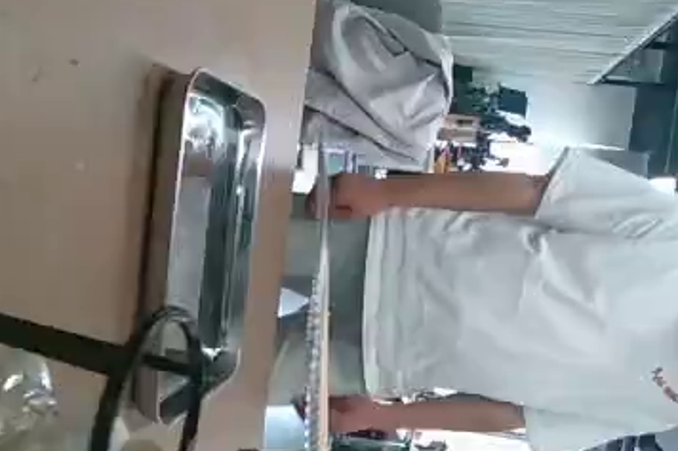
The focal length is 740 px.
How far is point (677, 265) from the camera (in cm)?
120.0
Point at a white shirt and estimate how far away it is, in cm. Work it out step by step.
Pixel: (568, 314)
Edge pixels: (501, 401), (597, 160)
Apparent size = sqrt((597 - 501)**2 + (401 - 160)**2) = 259 px
Actual size ~ 44.5 cm
Depth = focal length * actual size / apparent size = 740 * 44.5 / 259 = 127.1 cm
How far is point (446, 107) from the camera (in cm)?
194.3
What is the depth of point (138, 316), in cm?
51.8
